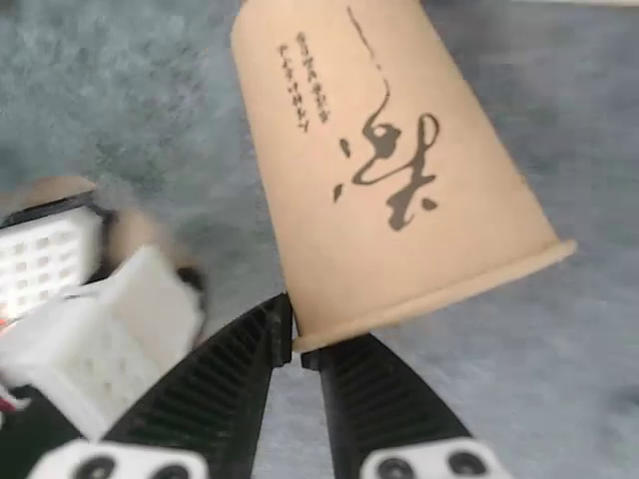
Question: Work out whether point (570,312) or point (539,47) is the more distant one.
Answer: point (570,312)

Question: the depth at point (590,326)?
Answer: 24.0 cm

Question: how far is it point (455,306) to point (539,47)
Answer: 12.3 cm

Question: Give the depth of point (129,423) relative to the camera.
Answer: 8.4 cm

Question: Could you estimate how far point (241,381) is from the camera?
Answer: 9.8 cm

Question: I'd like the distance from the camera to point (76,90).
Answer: 18.0 cm

